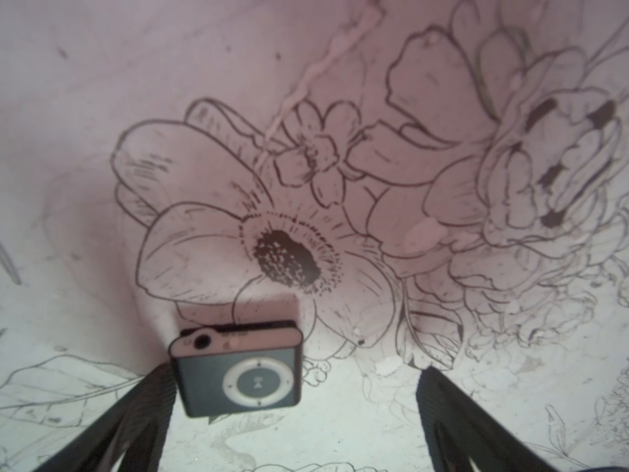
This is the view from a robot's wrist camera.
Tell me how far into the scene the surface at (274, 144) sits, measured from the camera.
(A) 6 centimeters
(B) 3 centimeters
A
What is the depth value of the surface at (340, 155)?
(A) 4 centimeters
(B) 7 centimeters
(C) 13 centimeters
B
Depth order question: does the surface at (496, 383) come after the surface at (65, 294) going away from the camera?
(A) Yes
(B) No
A
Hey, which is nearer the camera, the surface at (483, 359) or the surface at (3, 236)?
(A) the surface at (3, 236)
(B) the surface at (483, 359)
A
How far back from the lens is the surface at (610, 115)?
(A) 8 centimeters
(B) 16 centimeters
A
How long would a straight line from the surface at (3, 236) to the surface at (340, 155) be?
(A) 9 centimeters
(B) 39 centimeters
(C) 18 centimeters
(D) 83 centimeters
A
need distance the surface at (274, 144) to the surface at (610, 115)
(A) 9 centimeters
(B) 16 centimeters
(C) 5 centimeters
A
